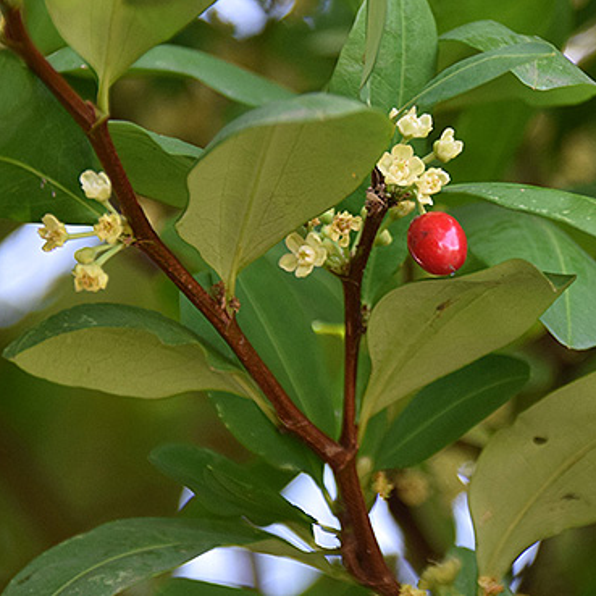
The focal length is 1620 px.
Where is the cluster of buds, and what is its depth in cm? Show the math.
Position in the image: (100, 230)
Edge pixels: (84, 289), (99, 173)
Size in the image = √((99 − 84)² + (289 − 173)²) = 117 px
Actual size ≈ 1.6 cm
Depth = focal length × actual size ÷ size in the image = 1620 × 1.6 ÷ 117 = 22.2 cm
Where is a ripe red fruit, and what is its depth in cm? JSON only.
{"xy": [438, 243], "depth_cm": 21.9}
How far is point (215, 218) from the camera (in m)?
0.21
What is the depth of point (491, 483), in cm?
25.5
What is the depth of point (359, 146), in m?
0.20
